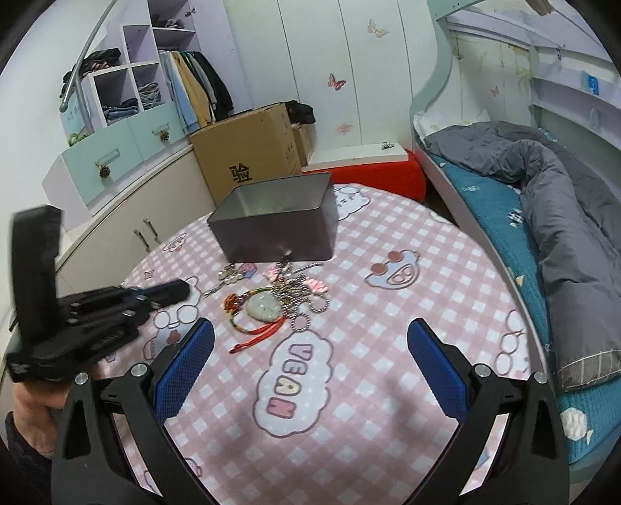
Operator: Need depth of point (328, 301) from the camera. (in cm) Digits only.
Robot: 22.7
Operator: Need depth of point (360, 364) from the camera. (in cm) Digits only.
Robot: 17.2
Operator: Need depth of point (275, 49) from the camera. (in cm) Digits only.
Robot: 117.5
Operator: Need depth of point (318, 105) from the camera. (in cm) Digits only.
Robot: 143.4
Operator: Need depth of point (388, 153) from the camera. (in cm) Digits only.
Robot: 134.8
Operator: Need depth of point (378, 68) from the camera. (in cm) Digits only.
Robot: 119.6
